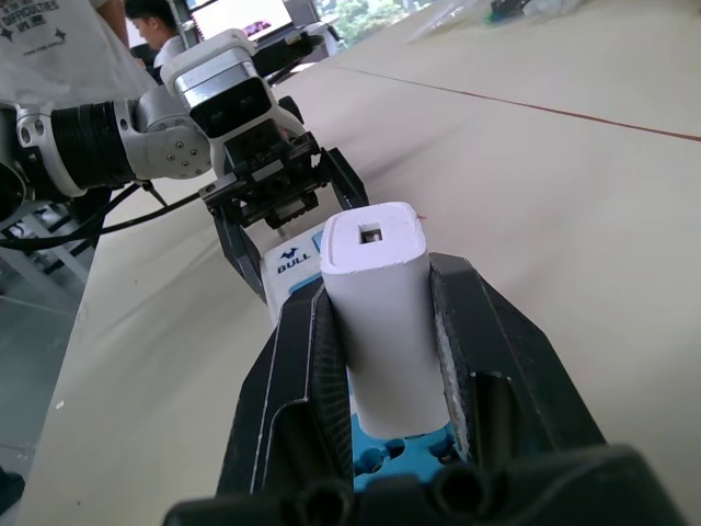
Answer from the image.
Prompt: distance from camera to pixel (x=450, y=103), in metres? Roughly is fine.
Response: Depth: 0.39 m.

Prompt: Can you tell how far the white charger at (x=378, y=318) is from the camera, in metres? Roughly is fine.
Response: Around 0.08 m.

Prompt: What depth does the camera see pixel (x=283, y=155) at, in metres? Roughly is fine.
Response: About 0.25 m.

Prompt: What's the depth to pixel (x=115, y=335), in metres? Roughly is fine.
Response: Estimated at 0.31 m.

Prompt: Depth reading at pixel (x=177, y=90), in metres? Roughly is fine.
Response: I'd say 0.22 m.

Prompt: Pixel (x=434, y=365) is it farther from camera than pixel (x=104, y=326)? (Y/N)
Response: N

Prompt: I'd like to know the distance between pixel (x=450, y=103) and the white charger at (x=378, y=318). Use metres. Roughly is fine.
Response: 0.35 m

